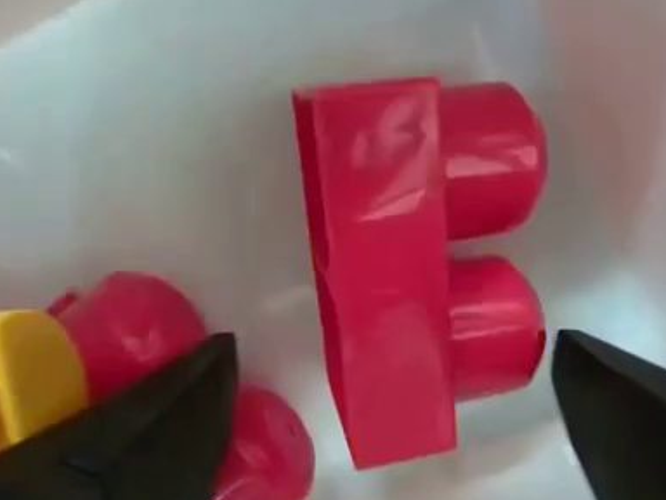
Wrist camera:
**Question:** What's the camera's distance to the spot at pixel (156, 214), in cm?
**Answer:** Estimated at 12 cm.

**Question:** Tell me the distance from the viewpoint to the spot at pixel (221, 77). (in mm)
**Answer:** It's about 113 mm away.

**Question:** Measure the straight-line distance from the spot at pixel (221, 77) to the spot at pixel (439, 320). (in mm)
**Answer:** Around 65 mm, point to point.

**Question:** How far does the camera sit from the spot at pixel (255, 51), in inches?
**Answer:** 4 in, roughly.

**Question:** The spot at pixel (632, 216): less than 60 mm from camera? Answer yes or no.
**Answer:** no

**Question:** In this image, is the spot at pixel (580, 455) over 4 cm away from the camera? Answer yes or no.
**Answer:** yes

